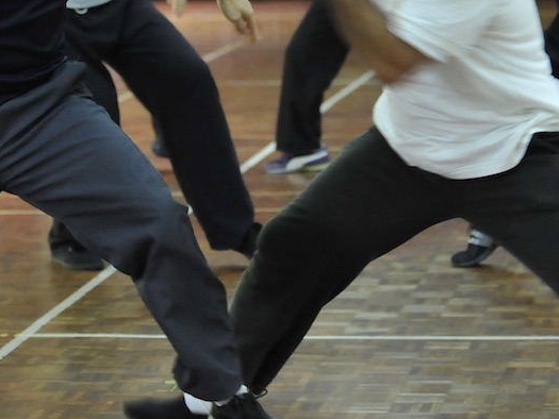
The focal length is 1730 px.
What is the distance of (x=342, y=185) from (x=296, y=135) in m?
3.73

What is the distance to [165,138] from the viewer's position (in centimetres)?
578

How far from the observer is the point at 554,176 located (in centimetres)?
379

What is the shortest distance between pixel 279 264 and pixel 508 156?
0.59m

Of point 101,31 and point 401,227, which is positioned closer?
point 401,227

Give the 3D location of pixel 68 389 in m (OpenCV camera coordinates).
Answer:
(-0.56, 0.48, 4.69)

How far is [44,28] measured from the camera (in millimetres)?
3978

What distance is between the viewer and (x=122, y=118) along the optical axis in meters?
9.23

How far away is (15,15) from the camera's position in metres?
3.92

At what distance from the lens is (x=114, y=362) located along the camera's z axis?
16.2 feet

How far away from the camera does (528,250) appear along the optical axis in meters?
3.78

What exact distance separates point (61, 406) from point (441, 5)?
1628mm

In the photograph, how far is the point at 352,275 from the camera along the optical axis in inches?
158

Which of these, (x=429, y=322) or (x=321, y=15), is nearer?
(x=429, y=322)

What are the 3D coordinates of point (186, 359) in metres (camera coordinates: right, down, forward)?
(-0.21, 0.34, 3.91)

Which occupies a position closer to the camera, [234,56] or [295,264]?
[295,264]

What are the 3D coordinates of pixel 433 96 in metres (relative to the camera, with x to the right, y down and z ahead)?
(0.34, -0.25, 3.76)

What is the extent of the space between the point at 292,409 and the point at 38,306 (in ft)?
4.60

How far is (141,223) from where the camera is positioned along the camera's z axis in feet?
12.7

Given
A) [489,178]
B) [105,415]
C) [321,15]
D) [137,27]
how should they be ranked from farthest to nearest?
[321,15] → [137,27] → [105,415] → [489,178]

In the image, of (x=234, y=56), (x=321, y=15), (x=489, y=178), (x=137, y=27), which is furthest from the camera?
(x=234, y=56)

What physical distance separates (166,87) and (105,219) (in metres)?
1.86

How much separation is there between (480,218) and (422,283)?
6.25 ft
